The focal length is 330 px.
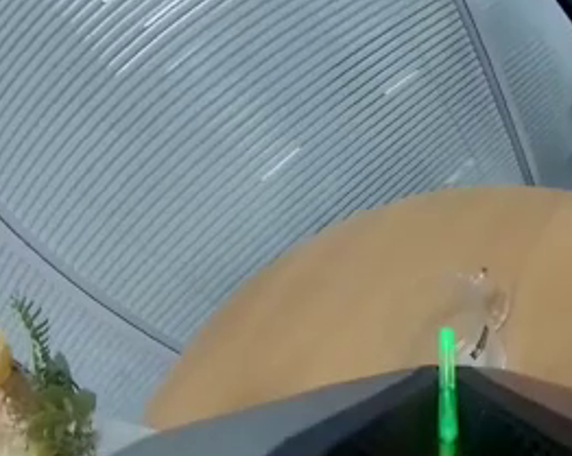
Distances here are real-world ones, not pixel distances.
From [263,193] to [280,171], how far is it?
6.1 cm

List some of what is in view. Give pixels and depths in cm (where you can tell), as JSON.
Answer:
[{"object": "stick", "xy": [450, 406]}, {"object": "cup", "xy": [485, 304], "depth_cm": 30.7}]

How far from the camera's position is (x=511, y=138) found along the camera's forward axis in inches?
31.39

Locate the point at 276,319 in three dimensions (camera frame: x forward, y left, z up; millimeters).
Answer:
(576, 21, -152)

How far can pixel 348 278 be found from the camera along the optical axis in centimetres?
51.4

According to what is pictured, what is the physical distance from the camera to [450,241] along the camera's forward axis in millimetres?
404

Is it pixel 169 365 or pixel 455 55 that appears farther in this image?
pixel 169 365

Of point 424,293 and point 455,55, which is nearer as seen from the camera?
point 424,293

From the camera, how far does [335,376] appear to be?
1.344ft

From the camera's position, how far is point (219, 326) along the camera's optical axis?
0.70 m

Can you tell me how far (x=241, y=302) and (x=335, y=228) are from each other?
0.24 metres

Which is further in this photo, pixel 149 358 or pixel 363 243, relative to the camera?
pixel 149 358

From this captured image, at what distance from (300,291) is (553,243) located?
1.348 ft

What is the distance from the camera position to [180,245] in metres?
0.78

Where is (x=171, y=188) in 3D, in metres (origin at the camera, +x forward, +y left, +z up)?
(0.734, 0.238, 0.078)

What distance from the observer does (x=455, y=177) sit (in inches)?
32.67

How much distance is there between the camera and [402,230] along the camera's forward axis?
49.3 cm

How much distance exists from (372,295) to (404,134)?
47.9 centimetres
